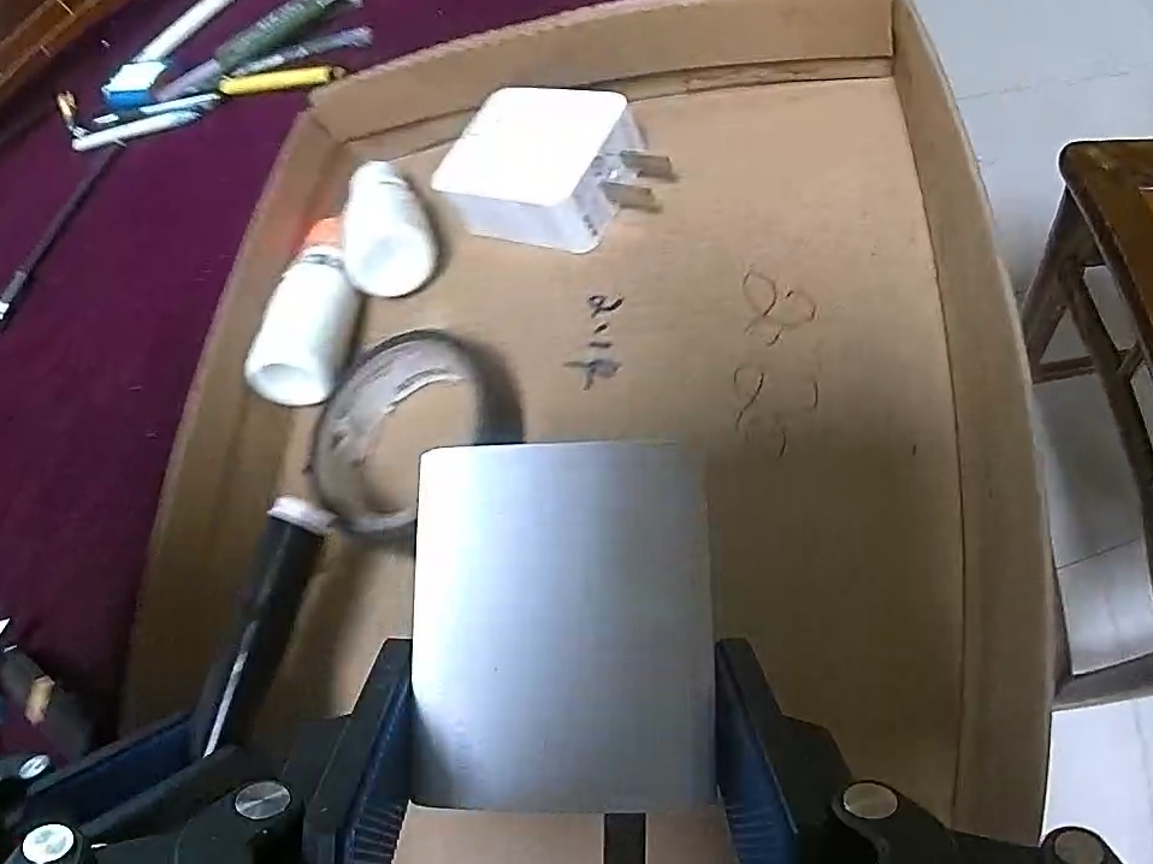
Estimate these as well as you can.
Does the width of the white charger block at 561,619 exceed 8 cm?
Nope.

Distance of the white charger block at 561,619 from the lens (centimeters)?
10.3 cm.

